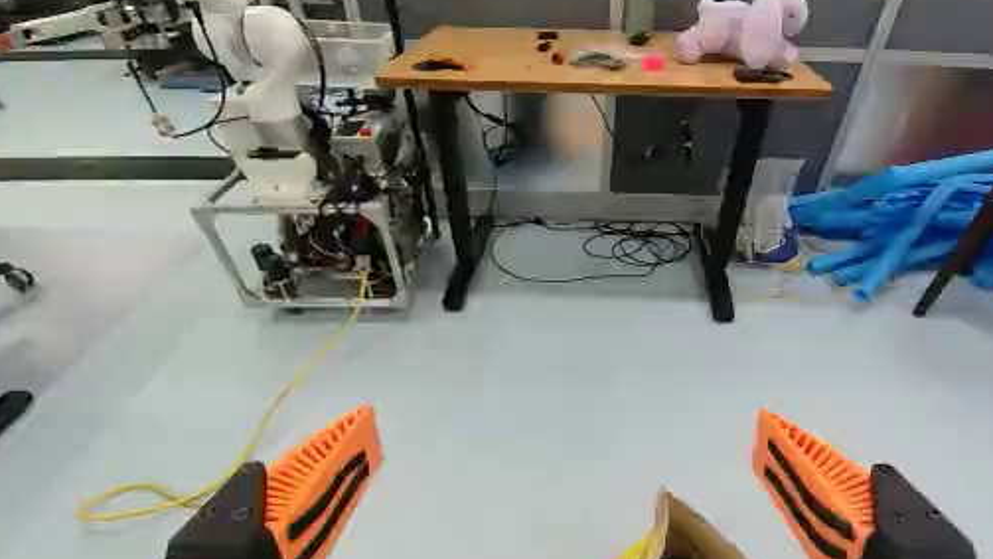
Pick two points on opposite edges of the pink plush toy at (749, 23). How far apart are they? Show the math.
Physical size ≈ 25.9 cm
Endpoints: (697, 23), (804, 23)
Size in pixels = 804 − 697 = 107 px
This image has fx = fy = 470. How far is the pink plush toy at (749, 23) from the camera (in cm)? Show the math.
Distance from the camera = focal length × physical size ÷ size in pixels = 470 × 25.9 ÷ 107 = 113.8 cm
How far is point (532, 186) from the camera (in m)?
1.82
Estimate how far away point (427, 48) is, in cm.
125.2
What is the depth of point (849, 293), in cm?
165.5
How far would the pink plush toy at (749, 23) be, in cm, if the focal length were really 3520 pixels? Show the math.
Distance from the camera = focal length × physical size ÷ size in pixels = 3520 × 25.9 ÷ 107 = 852.0 cm
